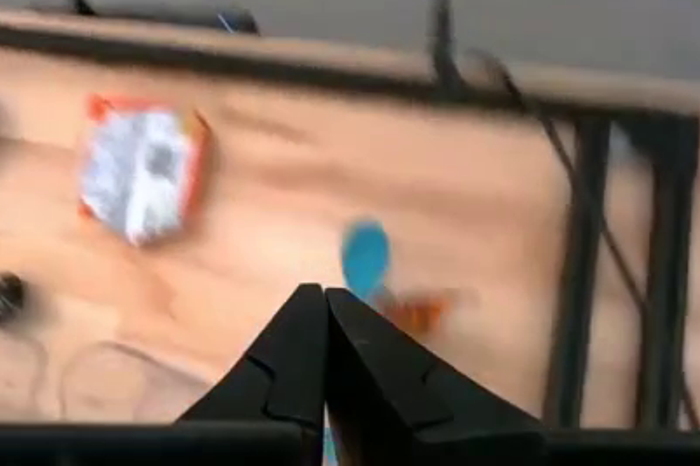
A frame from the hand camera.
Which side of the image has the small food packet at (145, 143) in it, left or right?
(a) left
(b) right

a

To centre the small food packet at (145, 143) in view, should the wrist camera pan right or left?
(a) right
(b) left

b

